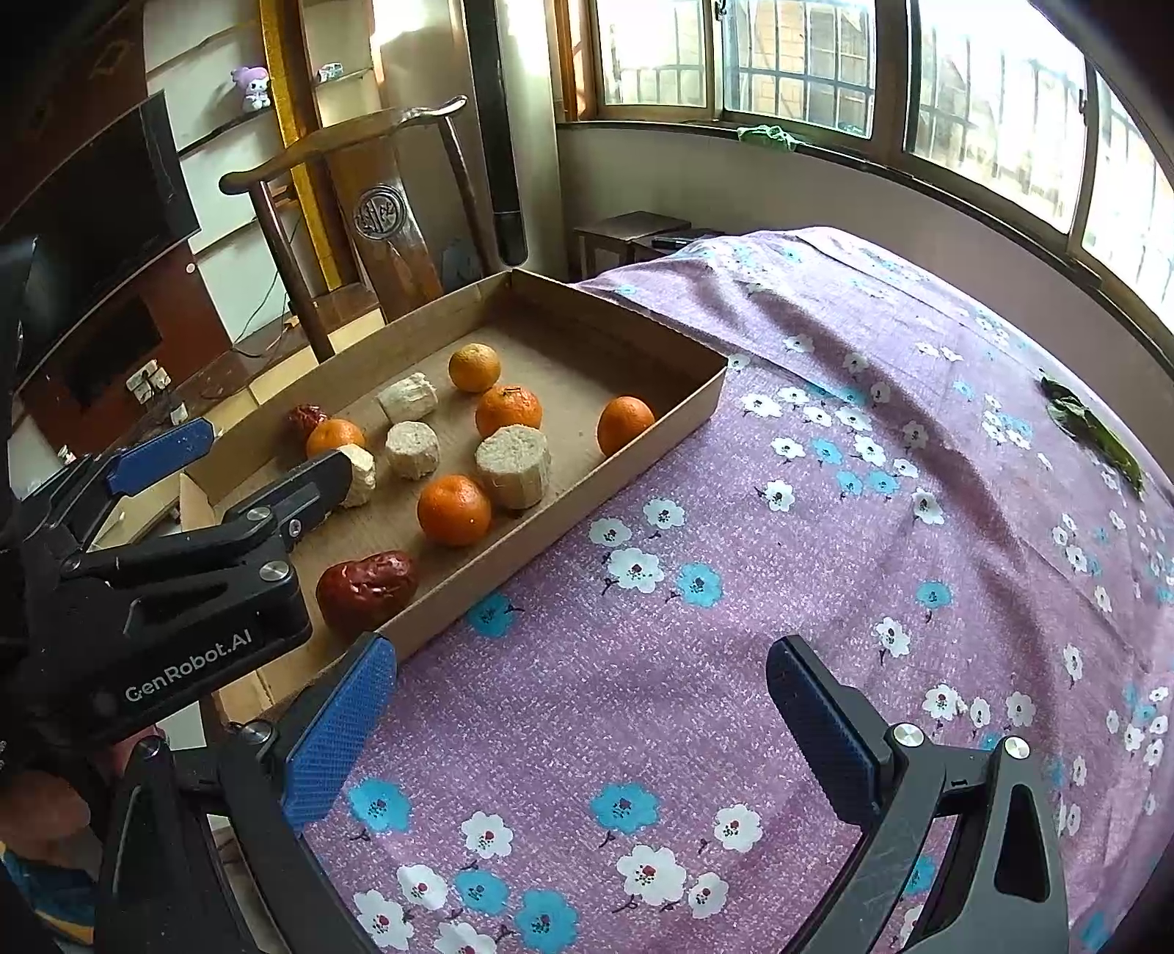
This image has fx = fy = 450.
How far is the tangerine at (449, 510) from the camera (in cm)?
20.7
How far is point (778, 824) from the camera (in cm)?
12.7
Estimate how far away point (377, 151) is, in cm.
52.6
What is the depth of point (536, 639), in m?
0.187
